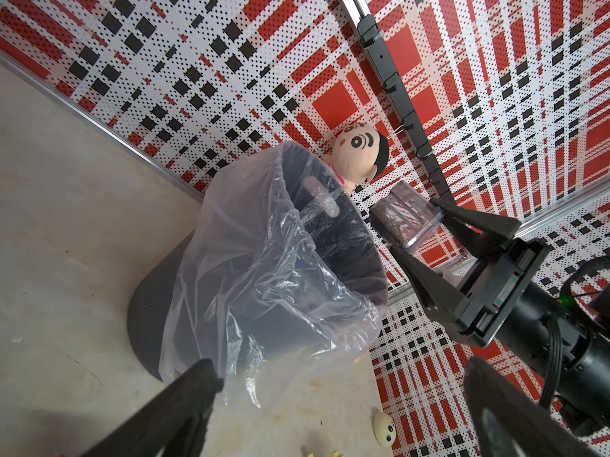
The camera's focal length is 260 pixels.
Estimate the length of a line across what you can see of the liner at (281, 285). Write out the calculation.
True size ≈ 28.2 cm
Endpoints: (253, 402), (313, 154)
Size in the image = √((313 − 253)² + (402 − 154)²) = 255 px
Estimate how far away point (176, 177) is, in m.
0.547
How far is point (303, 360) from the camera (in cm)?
22.8
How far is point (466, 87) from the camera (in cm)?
53.1
